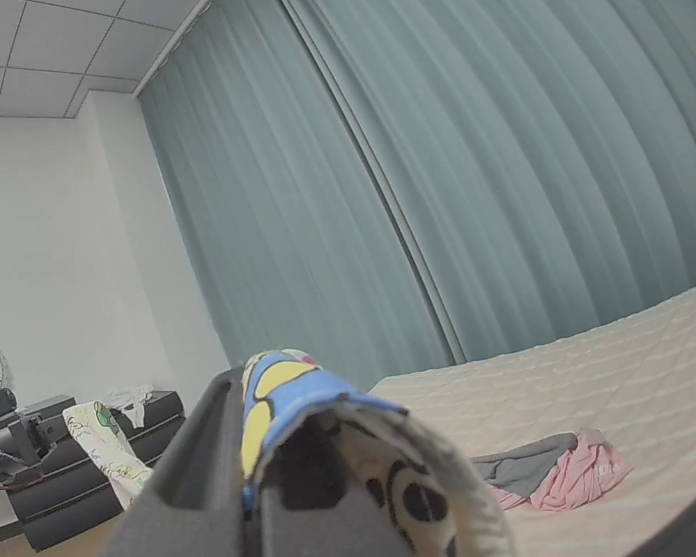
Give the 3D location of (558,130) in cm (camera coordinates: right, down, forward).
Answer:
(84.6, -51.1, 128.7)

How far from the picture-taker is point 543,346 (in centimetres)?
129.6

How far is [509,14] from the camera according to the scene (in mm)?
1206

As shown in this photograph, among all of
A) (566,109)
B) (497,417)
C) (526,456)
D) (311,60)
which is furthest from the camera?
(311,60)

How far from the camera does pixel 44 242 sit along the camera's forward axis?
6.345 ft

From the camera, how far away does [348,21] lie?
1.502 meters

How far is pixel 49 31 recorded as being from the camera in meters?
1.334

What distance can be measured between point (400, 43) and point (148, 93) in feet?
7.083

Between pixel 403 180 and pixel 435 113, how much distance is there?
32.6 centimetres

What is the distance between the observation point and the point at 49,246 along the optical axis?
6.447 ft

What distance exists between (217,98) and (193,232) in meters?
0.989

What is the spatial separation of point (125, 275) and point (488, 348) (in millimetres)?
2250

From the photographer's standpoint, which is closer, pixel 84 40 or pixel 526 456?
pixel 526 456

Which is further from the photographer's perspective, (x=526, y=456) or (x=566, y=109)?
(x=566, y=109)

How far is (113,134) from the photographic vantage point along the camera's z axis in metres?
2.196

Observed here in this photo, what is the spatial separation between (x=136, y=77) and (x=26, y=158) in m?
1.130

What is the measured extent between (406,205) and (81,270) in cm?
221.2

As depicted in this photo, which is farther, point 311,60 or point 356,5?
point 311,60

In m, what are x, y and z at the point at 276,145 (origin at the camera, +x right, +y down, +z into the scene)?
(-0.379, -0.735, 1.897)

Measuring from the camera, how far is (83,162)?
89.17 inches

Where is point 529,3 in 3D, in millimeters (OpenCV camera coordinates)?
(807, -1006, 1159)

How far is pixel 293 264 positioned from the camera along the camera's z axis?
81.18 inches

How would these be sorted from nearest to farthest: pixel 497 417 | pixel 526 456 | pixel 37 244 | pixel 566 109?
pixel 526 456, pixel 497 417, pixel 566 109, pixel 37 244
